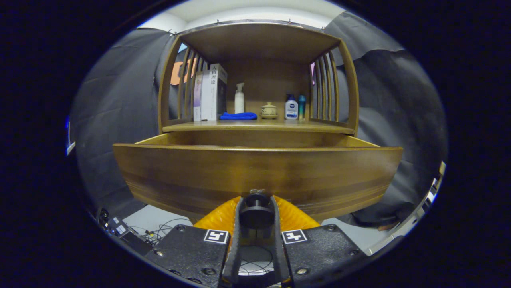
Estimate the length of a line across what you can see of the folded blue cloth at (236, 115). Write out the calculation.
Physical size ≈ 14.0 cm
Edges: (220, 116), (257, 115)
Size in the image = √((257 - 220)² + (116 - 115)²) = 37 px
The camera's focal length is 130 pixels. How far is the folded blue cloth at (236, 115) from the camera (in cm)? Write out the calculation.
Depth = focal length × physical size / size in the image = 130 × 14.0 / 37 = 49.2 cm
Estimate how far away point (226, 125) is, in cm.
28.4
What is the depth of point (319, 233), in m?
0.053
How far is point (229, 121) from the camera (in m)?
0.402
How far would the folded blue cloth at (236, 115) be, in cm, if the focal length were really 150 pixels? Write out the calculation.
Depth = focal length × physical size / size in the image = 150 × 14.0 / 37 = 56.8 cm
